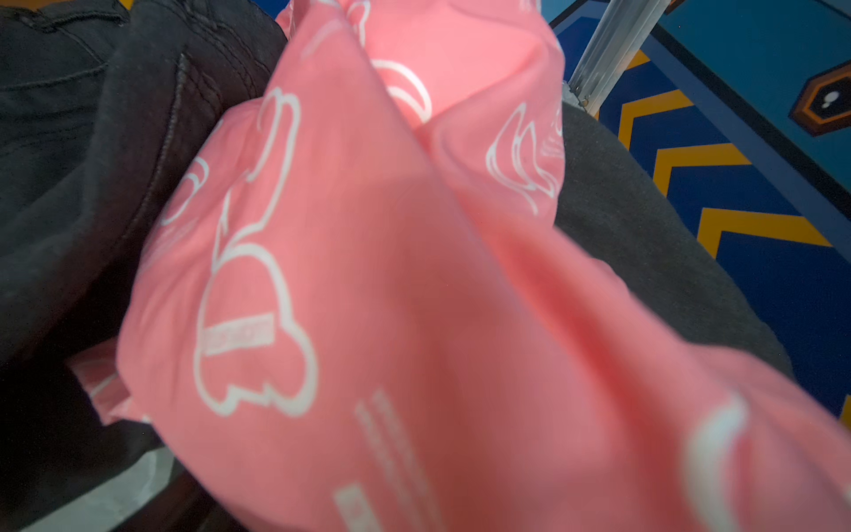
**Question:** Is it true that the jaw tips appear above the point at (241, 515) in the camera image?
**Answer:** Yes.

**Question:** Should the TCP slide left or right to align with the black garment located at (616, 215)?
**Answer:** right

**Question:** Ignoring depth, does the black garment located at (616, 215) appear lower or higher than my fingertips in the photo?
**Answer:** The black garment located at (616, 215) is higher in the photo.

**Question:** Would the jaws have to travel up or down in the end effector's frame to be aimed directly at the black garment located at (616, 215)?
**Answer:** Go up.

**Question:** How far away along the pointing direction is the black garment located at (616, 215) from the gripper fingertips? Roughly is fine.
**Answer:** The black garment located at (616, 215): 13 centimeters.

